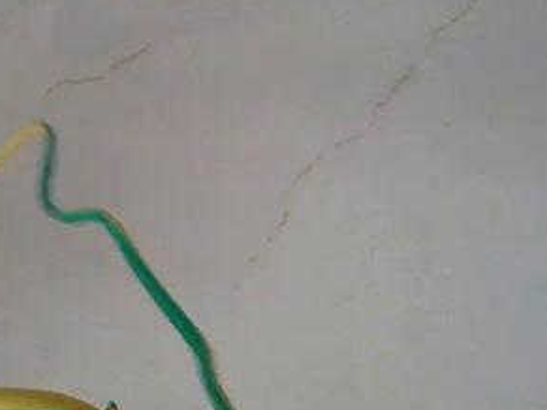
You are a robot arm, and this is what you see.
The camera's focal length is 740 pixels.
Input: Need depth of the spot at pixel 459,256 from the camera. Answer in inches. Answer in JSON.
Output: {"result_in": 9.1}
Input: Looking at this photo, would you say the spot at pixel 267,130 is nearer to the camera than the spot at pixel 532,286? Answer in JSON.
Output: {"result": false}
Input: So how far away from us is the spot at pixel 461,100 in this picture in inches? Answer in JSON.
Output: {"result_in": 9.4}
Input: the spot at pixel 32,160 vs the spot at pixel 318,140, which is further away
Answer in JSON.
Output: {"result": "spot at pixel 32,160"}
